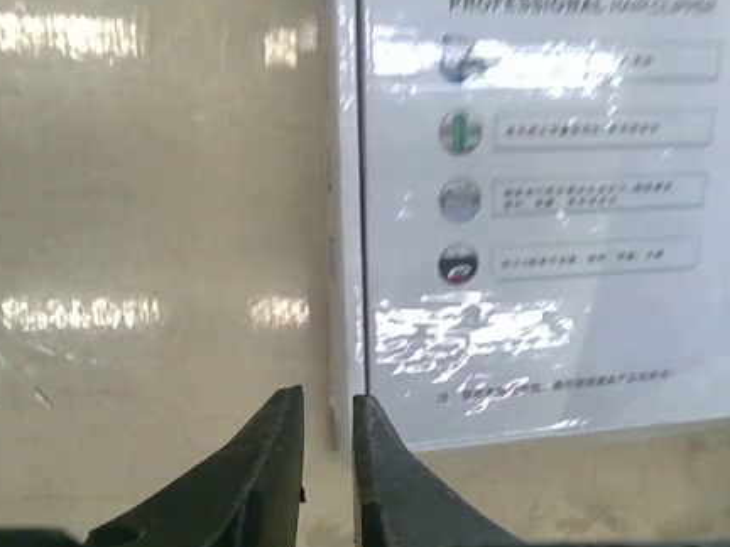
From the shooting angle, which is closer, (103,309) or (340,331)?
(340,331)

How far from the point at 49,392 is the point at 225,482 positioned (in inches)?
7.59

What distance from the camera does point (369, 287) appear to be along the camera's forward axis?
0.203 meters

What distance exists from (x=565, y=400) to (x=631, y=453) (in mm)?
111

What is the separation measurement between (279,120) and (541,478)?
7.83 inches

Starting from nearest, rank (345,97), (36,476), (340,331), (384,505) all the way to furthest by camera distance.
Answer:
(384,505)
(345,97)
(340,331)
(36,476)

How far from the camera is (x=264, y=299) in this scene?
260 millimetres

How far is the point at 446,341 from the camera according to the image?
8.35 inches

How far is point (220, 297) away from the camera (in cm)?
25.7

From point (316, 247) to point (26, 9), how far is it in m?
0.129

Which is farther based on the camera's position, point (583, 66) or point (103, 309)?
point (103, 309)

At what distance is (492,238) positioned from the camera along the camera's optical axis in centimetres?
20.7

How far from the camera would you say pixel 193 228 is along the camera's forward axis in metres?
0.249

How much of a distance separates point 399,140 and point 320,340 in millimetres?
104

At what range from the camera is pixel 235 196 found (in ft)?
0.819

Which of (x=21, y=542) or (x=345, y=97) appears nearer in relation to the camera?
(x=21, y=542)

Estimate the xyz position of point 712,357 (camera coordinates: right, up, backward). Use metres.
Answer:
(0.123, -0.030, -0.232)

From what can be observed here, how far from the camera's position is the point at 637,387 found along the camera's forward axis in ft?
0.753

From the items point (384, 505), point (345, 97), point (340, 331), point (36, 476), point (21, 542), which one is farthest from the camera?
point (36, 476)

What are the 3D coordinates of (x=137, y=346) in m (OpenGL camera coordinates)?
(-0.089, -0.029, -0.255)

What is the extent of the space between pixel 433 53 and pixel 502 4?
2.5 centimetres

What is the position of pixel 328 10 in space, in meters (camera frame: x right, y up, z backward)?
(-0.010, 0.075, -0.191)

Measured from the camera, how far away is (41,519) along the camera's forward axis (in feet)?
0.865
